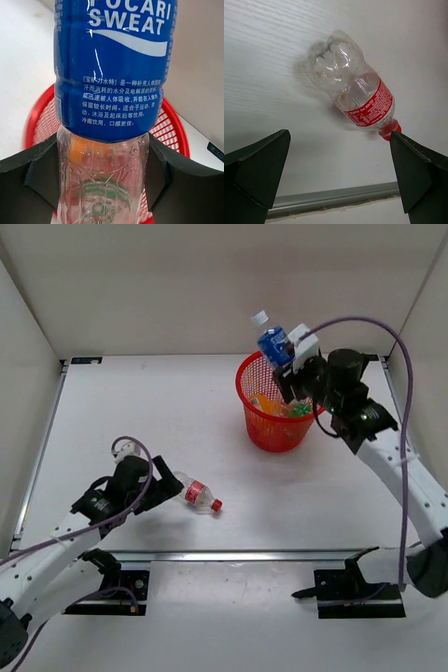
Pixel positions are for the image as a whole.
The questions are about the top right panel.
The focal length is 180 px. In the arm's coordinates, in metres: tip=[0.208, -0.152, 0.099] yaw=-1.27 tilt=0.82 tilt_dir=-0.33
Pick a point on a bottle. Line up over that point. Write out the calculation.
Bottle: pixel (355, 93)
Where the gripper would land: (303, 112)
Gap right in the image ~ 0.040 m
Gap up in the image ~ 0.025 m
Image right, in the arm's axes = (cos(yaw), sin(yaw)) = (cos(-1.27), sin(-1.27)) = (0.296, -0.955)
Image up, in the arm's axes = (-sin(yaw), cos(yaw)) = (0.955, 0.296)
Move = gap right * image right + gap up * image up = 0.040 * (0.296, -0.955) + 0.025 * (0.955, 0.296) = (0.036, -0.031) m
Target = tip + move = (0.208, -0.152) + (0.036, -0.031) = (0.244, -0.183) m
Distance to move = sqrt(0.036**2 + (-0.031)**2) = 0.048 m
Already lined up (within 0.02 m)? 0.048 >= 0.02, so no
